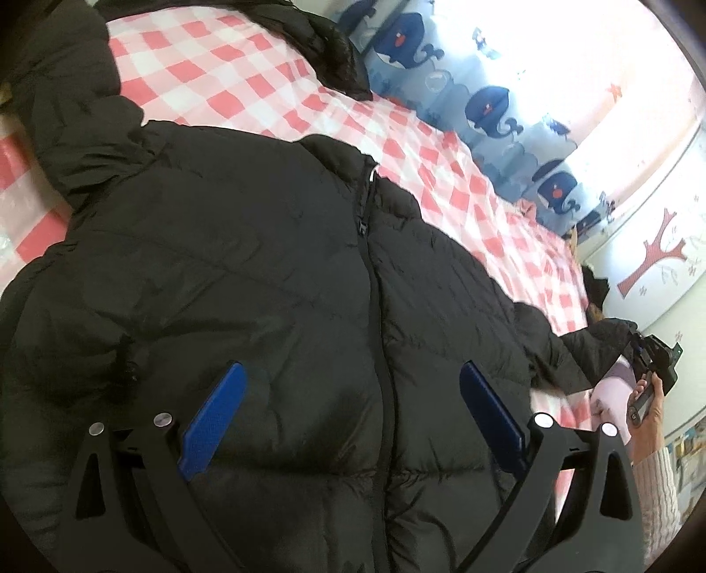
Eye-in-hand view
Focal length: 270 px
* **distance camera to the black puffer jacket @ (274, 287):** 16 cm
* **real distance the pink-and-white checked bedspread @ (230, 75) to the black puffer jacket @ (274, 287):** 44 cm
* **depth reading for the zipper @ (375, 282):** 24 cm
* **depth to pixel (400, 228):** 38 cm
